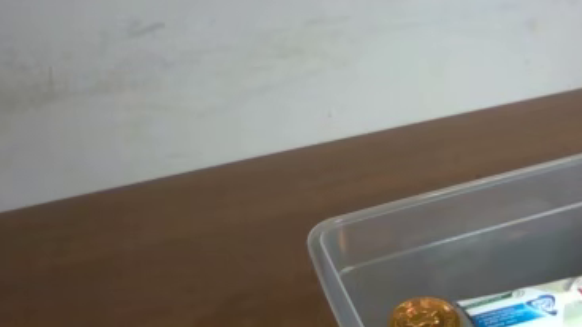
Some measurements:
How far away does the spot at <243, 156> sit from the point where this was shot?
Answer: around 64.1 centimeters
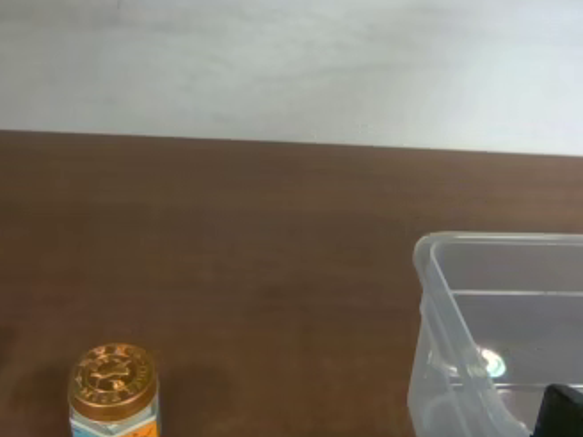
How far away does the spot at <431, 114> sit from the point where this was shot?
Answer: around 62.4 centimeters
